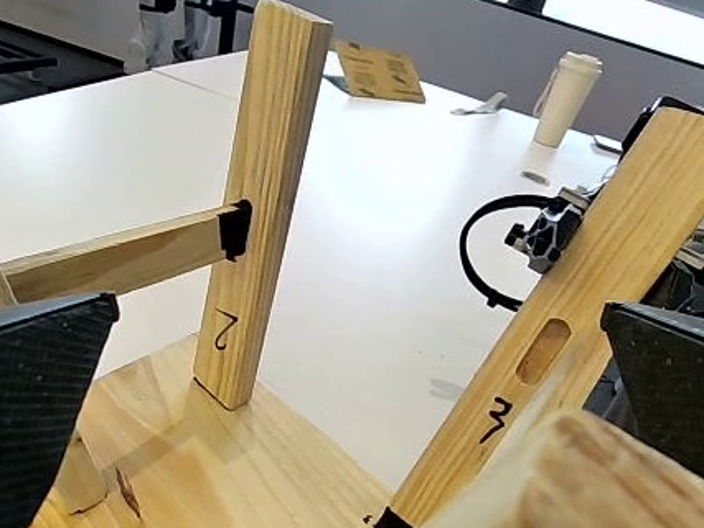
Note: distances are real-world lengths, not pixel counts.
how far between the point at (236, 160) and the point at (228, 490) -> Around 166 millimeters.
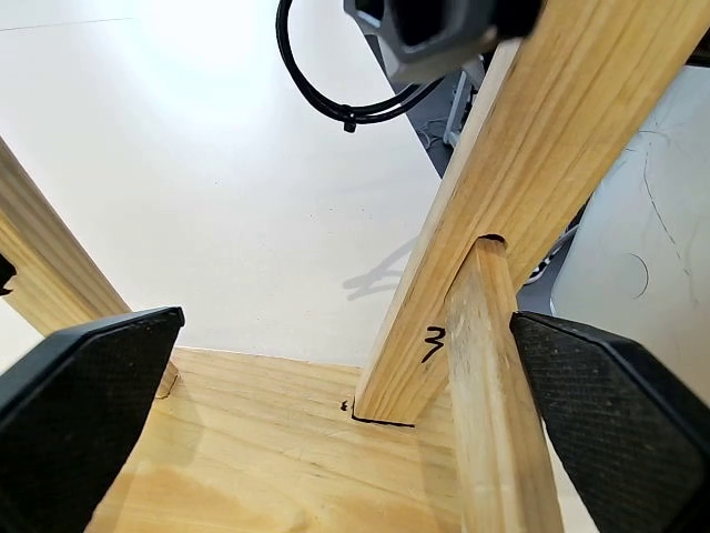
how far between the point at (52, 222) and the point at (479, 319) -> Around 133 millimeters.
